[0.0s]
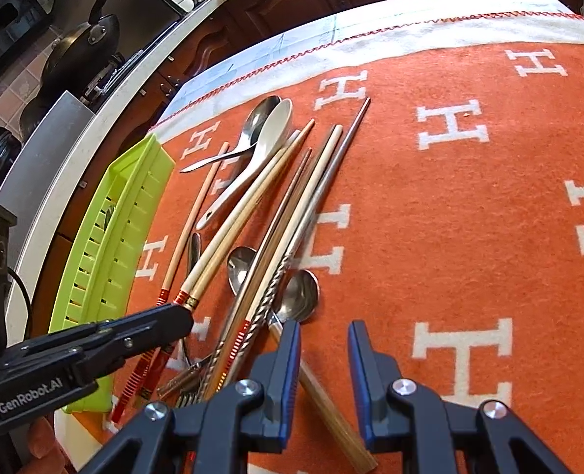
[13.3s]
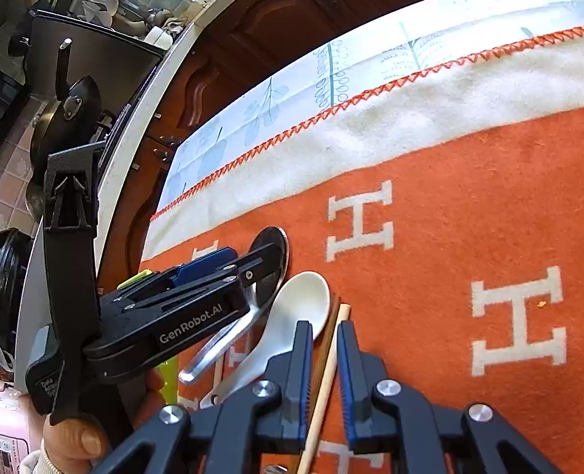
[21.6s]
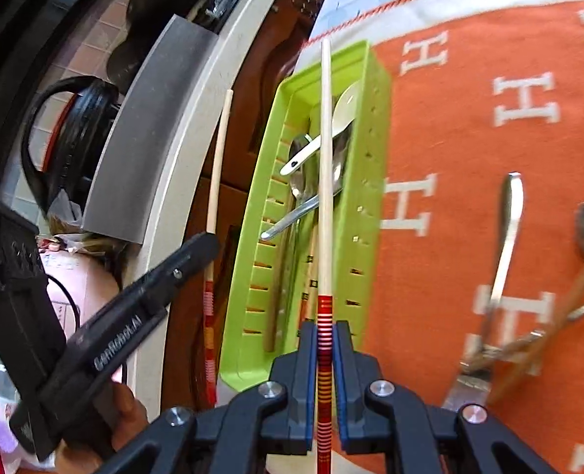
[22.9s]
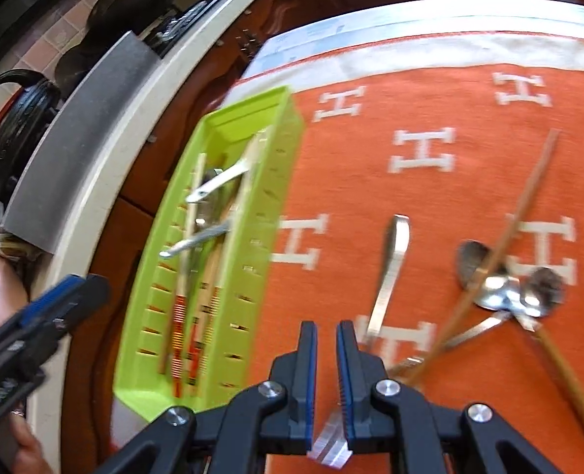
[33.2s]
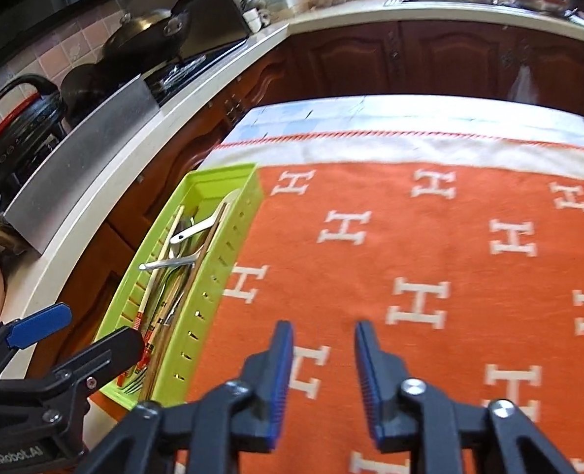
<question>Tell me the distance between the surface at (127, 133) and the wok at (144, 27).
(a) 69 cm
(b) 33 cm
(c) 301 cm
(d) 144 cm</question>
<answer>b</answer>
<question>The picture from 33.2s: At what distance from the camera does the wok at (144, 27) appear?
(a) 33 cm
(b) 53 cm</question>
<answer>b</answer>
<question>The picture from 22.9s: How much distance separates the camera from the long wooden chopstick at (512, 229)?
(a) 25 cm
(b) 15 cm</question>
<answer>b</answer>
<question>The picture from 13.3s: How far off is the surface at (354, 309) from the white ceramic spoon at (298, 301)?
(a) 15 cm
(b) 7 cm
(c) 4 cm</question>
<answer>c</answer>
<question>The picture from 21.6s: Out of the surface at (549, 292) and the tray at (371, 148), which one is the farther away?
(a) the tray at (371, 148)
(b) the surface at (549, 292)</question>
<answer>a</answer>
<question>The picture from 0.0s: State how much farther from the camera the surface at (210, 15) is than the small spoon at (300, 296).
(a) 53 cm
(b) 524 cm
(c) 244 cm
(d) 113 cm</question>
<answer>a</answer>
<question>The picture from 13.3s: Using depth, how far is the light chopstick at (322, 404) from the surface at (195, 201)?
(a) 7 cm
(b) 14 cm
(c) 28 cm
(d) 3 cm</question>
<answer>c</answer>
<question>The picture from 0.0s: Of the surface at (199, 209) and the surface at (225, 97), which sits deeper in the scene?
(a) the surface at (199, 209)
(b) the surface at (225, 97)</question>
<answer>b</answer>
